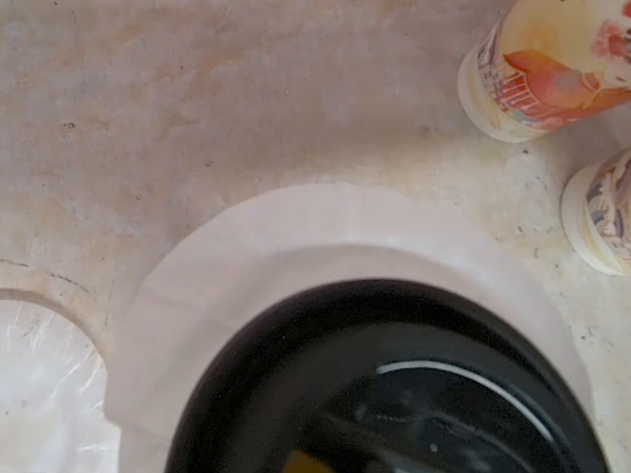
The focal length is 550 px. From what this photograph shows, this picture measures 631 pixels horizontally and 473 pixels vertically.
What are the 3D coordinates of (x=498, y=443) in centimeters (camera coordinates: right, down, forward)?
(3.0, 3.4, 10.9)

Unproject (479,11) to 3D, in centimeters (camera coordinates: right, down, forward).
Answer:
(9.6, -12.9, 35.4)

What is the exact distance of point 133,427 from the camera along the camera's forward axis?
0.11 m

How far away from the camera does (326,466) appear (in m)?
0.10

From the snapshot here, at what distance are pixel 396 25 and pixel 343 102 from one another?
5.9 cm

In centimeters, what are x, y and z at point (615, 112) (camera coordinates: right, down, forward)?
(17.3, -7.1, 36.9)

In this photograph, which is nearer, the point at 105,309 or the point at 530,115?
the point at 105,309

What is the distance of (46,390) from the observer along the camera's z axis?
250 millimetres

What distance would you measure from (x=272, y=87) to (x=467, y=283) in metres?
0.21

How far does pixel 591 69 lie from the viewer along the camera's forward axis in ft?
0.85

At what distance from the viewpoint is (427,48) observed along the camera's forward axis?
341 millimetres

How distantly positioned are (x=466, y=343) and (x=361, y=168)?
21.4 centimetres

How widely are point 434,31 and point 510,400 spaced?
277 mm

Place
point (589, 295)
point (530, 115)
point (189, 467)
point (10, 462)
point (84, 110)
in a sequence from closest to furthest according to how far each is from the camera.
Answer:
1. point (189, 467)
2. point (10, 462)
3. point (84, 110)
4. point (530, 115)
5. point (589, 295)

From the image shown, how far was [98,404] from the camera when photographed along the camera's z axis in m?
0.25

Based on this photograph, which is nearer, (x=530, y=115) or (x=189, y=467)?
(x=189, y=467)

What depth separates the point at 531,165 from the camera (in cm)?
34.7

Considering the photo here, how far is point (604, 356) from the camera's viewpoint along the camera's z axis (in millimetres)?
340

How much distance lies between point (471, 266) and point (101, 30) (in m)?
0.24

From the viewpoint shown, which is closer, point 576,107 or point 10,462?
point 10,462

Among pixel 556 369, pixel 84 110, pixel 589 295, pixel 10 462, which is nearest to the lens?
pixel 556 369

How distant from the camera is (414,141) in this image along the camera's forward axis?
329mm

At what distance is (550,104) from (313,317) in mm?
226
